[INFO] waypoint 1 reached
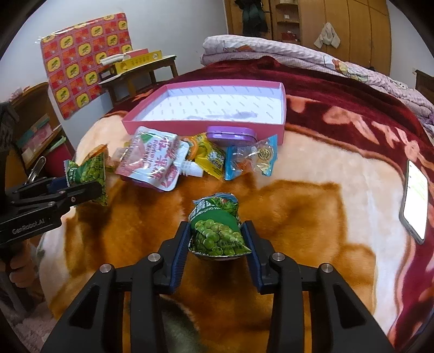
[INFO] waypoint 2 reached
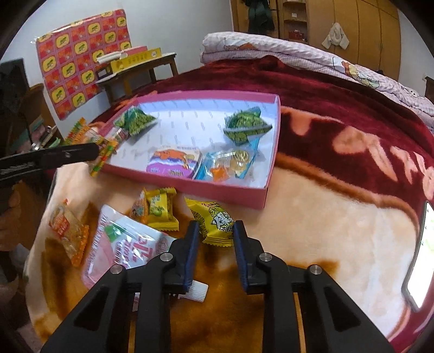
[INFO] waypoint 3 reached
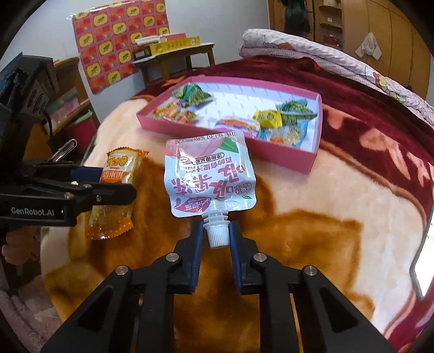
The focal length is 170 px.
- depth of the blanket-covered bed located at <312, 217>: 5.4 inches.
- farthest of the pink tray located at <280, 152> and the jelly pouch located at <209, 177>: The pink tray.
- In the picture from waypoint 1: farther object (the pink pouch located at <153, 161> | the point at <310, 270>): The pink pouch located at <153, 161>.
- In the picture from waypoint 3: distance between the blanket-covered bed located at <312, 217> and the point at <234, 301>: 4.0 inches.
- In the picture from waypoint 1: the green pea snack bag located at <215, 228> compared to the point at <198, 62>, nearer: The green pea snack bag located at <215, 228>.
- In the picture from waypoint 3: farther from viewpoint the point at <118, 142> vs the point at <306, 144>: The point at <118, 142>.
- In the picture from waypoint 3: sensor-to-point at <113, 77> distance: 37.6 inches.
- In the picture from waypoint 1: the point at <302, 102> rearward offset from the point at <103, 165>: 4.6 inches.
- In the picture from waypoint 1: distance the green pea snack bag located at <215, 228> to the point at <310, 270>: 2.4 inches.
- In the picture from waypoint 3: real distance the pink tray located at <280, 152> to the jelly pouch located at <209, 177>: 3.5 inches.
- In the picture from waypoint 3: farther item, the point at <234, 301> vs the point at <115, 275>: The point at <234, 301>.
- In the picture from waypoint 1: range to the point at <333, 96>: 13.8 inches.
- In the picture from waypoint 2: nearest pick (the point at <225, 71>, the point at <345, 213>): The point at <345, 213>.
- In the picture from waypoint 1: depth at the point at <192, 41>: 68.9 inches.
